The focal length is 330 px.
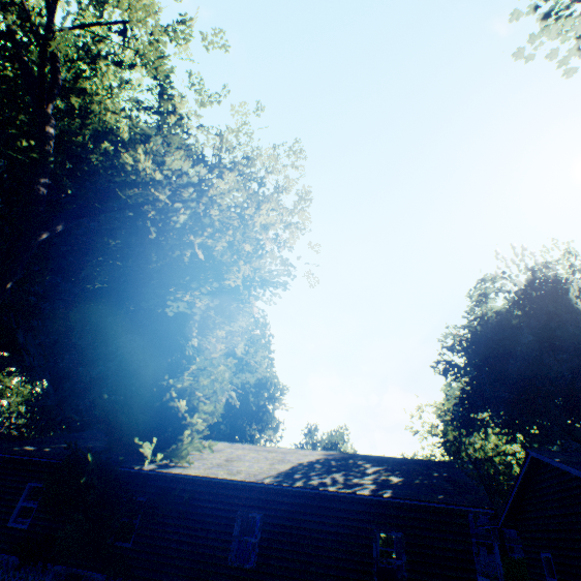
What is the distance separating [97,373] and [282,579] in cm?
1027

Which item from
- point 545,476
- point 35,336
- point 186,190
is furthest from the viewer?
point 35,336

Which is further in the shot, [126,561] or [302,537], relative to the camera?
[126,561]

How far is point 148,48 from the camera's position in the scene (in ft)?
30.5

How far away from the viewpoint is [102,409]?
1587 cm

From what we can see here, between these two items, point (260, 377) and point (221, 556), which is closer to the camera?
point (221, 556)

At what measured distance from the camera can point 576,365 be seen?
803 inches

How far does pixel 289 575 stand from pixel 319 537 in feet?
4.84

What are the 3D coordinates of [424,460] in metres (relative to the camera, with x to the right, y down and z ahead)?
(6.65, 8.42, 16.18)

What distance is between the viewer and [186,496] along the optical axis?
43.4 feet

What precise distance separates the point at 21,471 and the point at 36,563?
15.4 ft

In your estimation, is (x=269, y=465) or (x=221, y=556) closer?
(x=221, y=556)

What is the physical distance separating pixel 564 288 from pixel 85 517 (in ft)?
105

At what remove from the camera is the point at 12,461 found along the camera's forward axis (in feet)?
52.2

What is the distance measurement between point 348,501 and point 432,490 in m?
2.97

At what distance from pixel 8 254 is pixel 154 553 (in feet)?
37.7

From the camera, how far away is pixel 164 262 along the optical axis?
11542 millimetres

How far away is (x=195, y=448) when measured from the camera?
16.2 m

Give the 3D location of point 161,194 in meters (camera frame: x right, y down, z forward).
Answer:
(-3.98, -2.97, 10.40)

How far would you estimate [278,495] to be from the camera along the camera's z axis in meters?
12.5

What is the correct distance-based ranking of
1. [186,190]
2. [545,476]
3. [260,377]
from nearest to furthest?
1. [186,190]
2. [545,476]
3. [260,377]

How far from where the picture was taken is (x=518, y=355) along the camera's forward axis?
24.2 meters

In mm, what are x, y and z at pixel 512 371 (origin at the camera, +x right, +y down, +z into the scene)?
(17292, 6310, 25231)
